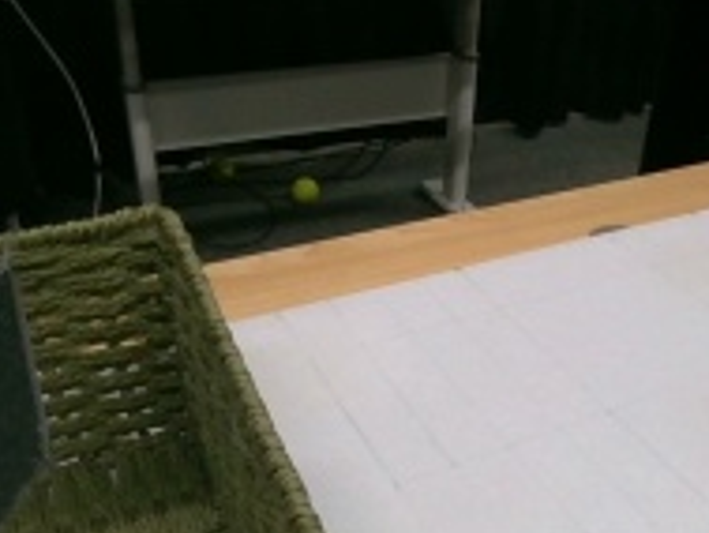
Question: Please report the distance between the lens and the spot at (50, 103). Round it.
Answer: around 164 cm

Question: Range to the white sheet near (662, 512)? Round it.
Answer: around 34 cm

Question: From where the camera sits, does the spot at (136, 523) lie nearer than the spot at (73, 50)? Reply YES or NO.
Answer: YES

Question: Compute the norm of the vector from the spot at (238, 178) to the white sheet near (662, 512). Round it.
Answer: around 191 cm

Question: In terms of distance to the camera, which is greater: the spot at (519, 238) or the spot at (238, 178)?
Answer: the spot at (238, 178)

